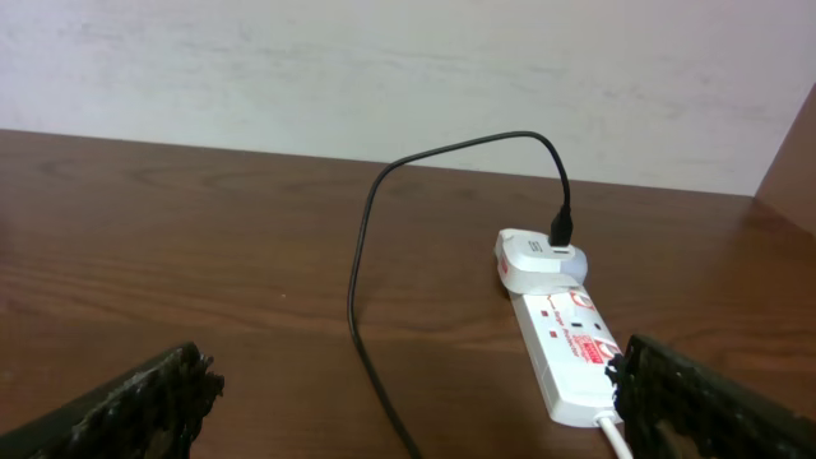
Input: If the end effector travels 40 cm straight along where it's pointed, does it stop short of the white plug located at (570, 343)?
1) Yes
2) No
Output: 2
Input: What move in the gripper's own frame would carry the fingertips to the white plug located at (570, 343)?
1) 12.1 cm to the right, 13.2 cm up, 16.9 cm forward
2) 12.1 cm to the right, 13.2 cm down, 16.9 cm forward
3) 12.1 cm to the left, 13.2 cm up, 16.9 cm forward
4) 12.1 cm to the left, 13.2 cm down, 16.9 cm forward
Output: 2
